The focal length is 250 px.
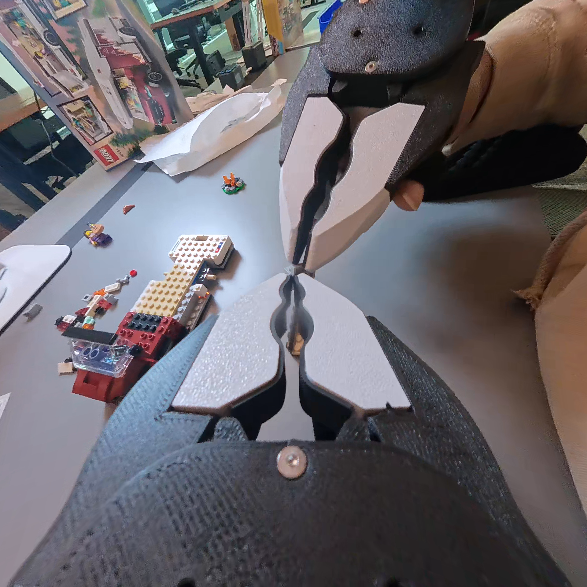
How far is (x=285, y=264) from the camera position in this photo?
0.25 metres

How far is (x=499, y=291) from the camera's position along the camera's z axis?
0.19 metres

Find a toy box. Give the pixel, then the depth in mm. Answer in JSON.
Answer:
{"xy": [94, 79], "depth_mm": 427}

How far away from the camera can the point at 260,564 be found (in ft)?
0.12

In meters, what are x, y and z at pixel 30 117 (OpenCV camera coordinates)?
(-1.376, -0.918, 1.286)

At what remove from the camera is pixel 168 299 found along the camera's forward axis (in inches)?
9.09

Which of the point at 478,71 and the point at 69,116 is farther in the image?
the point at 69,116

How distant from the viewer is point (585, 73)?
16.4 cm

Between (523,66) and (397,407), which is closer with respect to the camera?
(397,407)

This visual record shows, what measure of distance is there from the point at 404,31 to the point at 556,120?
16.9cm

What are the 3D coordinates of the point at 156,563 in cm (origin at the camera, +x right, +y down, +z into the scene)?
(-2.1, 4.1, 3.8)

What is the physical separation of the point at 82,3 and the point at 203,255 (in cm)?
48.0

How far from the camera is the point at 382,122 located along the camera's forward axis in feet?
0.40

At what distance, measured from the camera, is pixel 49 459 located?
19.0 cm

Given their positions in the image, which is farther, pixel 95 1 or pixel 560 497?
pixel 95 1

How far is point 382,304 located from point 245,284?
0.13 metres

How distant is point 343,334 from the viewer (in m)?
0.09

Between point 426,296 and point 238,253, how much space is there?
192mm
